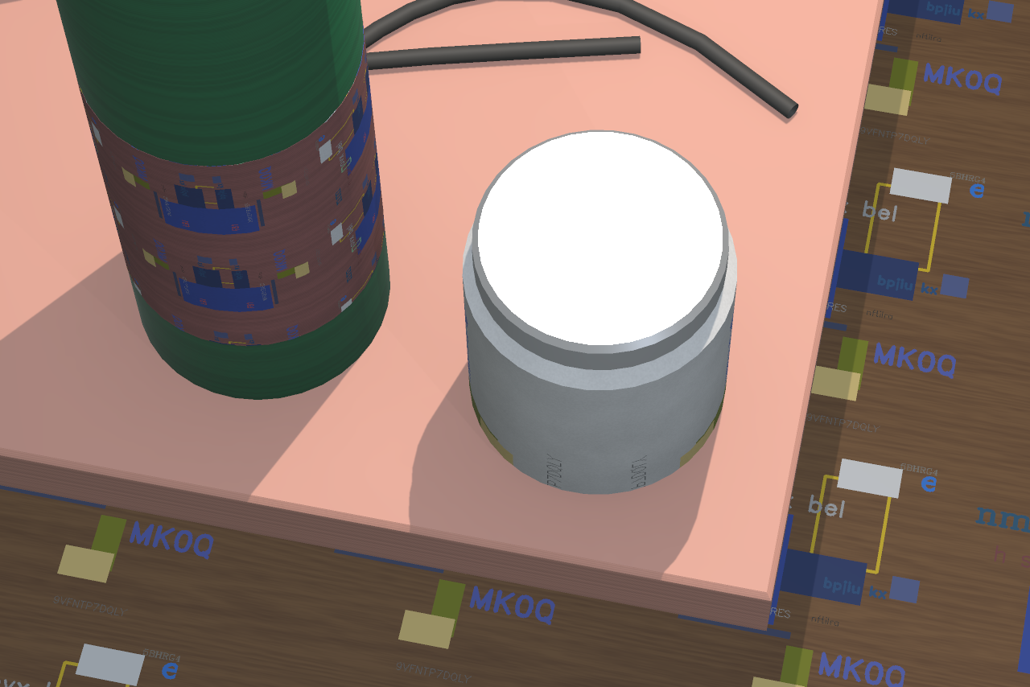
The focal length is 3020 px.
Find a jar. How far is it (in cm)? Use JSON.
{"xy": [599, 311], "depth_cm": 92.6}
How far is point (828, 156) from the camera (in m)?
1.07
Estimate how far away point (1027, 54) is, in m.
1.91
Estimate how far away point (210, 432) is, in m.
1.02
